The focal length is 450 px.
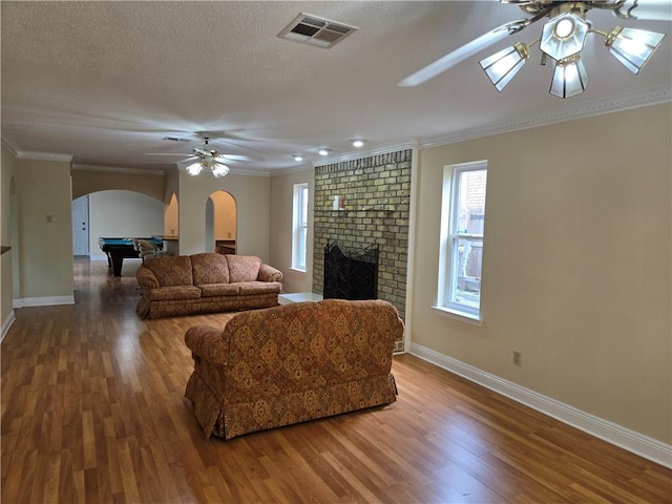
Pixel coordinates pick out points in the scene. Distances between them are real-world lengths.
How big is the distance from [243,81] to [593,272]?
277 cm

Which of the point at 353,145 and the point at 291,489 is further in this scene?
the point at 353,145

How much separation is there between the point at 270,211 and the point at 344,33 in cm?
676

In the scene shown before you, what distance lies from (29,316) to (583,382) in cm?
670

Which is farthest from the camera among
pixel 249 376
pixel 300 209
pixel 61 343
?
pixel 300 209

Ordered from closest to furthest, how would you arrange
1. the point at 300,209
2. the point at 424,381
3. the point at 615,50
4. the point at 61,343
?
the point at 615,50 → the point at 424,381 → the point at 61,343 → the point at 300,209

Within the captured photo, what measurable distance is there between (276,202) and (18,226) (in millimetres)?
4042

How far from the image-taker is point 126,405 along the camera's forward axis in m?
3.49

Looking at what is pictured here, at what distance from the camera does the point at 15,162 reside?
6.35m

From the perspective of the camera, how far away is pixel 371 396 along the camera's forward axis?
3.53m

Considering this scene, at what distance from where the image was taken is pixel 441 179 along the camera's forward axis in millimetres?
4598

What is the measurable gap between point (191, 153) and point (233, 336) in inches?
156

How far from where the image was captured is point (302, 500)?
94.6 inches

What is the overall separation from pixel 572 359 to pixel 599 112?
5.94 feet

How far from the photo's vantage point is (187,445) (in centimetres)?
293

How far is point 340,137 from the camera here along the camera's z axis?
15.6 ft

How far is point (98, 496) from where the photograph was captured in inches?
93.2

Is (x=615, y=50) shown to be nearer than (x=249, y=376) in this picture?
Yes

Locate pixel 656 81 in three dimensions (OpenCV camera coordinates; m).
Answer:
(1.93, -1.03, 2.71)

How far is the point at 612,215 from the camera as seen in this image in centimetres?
312

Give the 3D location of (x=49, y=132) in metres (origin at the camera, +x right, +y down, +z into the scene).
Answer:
(-3.05, -1.27, 4.81)

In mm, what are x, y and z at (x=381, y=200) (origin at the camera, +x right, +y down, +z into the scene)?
(547, -623, 5402)
